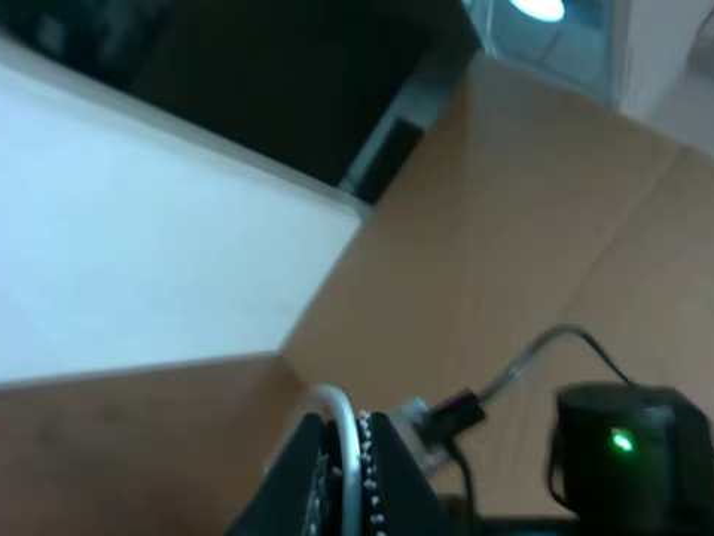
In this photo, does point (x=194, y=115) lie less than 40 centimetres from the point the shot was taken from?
No
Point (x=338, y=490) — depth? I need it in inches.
3.1 inches
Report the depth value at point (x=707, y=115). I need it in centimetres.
144.1 centimetres
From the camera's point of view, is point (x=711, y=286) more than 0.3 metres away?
Yes
